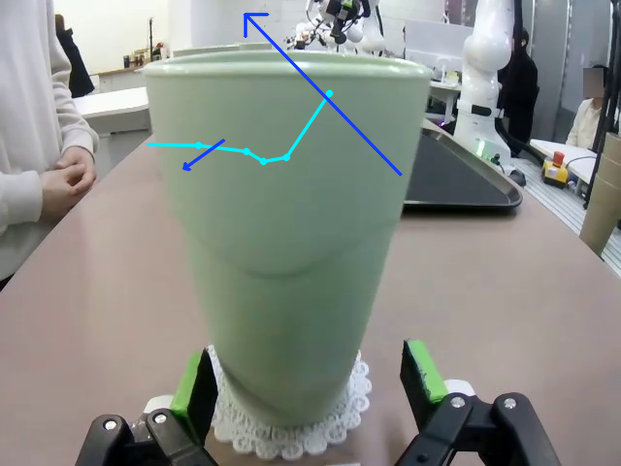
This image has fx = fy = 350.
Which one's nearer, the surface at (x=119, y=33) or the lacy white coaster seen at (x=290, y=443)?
the lacy white coaster seen at (x=290, y=443)
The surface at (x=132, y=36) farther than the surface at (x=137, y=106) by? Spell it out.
nine feet
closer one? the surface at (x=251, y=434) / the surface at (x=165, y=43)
the surface at (x=251, y=434)
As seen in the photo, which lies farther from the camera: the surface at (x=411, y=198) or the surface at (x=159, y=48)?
the surface at (x=159, y=48)
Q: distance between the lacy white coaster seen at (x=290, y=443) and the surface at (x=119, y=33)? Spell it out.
sixteen feet
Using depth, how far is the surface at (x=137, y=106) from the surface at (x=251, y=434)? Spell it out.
four feet
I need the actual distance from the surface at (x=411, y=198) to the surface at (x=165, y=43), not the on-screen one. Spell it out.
fifteen feet
